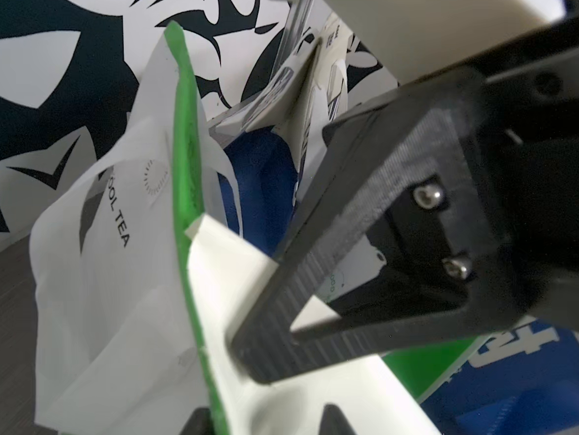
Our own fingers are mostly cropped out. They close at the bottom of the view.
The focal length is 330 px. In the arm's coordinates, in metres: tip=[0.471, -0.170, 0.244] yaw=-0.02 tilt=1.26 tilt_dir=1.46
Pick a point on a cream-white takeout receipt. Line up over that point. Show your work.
Cream-white takeout receipt: at (296, 410)
Spot straight below the gripper: (261, 425)
Offset right in the image ≈ 0.008 m
Offset up in the image ≈ 0.002 m
Image right, in the arm's axes = (cos(yaw), sin(yaw)) = (cos(-0.02), sin(-0.02)) = (1.000, -0.020)
Image up, in the arm's axes = (-sin(yaw), cos(yaw)) = (0.020, 1.000)
Move = offset right * image right + offset up * image up = 0.008 * (1.000, -0.020) + 0.002 * (0.020, 1.000) = (0.008, 0.002) m
Goal = tip + move = (0.471, -0.170) + (0.008, 0.002) = (0.479, -0.168) m
Length of the move = sqrt(0.008^2 + 0.002^2) = 0.008 m
Lined up to begin with (within 0.02 m)? 0.008 < 0.02, so yes
